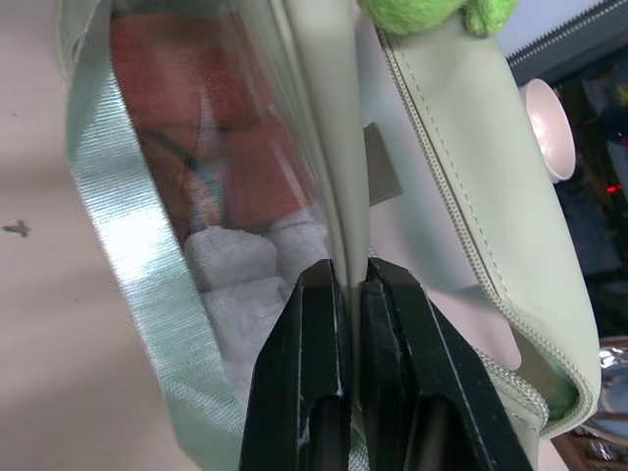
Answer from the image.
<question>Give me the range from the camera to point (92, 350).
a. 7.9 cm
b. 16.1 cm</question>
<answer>b</answer>
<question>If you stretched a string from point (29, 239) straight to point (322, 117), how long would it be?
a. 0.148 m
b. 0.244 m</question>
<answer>a</answer>
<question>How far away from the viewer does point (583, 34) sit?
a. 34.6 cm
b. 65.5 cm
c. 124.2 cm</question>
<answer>b</answer>
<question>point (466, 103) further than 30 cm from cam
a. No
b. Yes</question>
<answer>a</answer>
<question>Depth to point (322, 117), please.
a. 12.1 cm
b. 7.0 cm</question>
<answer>b</answer>
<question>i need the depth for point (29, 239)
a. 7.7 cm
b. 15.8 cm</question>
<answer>b</answer>
